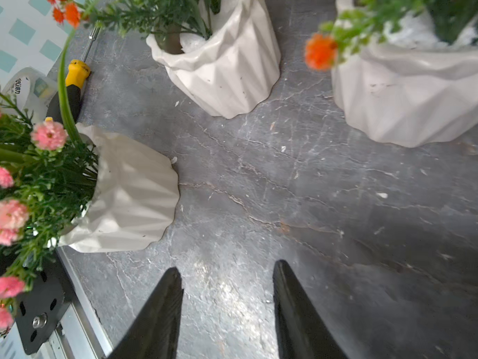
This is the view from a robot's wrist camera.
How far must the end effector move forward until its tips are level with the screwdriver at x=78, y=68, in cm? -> approximately 27.7 cm
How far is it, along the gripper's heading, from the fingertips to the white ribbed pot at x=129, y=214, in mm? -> approximately 69 mm
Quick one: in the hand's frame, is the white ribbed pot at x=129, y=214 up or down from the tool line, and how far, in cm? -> 2.5 cm down
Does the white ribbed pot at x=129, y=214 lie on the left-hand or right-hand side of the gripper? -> left
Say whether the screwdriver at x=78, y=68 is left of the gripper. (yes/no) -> yes
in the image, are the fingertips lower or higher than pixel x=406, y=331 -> higher
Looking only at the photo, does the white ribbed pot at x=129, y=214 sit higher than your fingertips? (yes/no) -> yes
